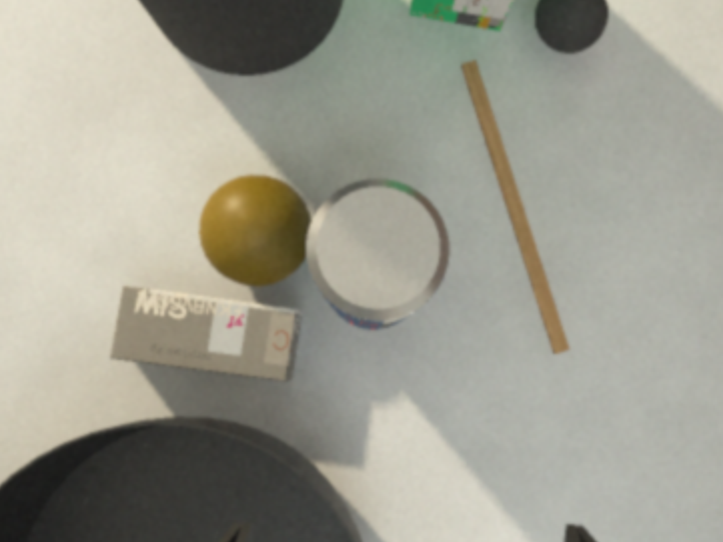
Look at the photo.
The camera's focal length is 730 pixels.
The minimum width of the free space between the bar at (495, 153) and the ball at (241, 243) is 10.7 centimeters.
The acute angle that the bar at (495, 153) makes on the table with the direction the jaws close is 73°.
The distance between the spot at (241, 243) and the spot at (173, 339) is 6.1 centimeters.
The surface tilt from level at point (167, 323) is 0°.
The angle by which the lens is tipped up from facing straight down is 6°.
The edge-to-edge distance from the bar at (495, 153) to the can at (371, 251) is 5.6 centimeters.
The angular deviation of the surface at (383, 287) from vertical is 90°.
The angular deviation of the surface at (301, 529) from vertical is 90°.
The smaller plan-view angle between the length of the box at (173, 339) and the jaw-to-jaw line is 7°.
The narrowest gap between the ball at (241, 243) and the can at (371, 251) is 0.9 centimeters.
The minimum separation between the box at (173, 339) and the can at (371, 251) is 1.5 centimeters.
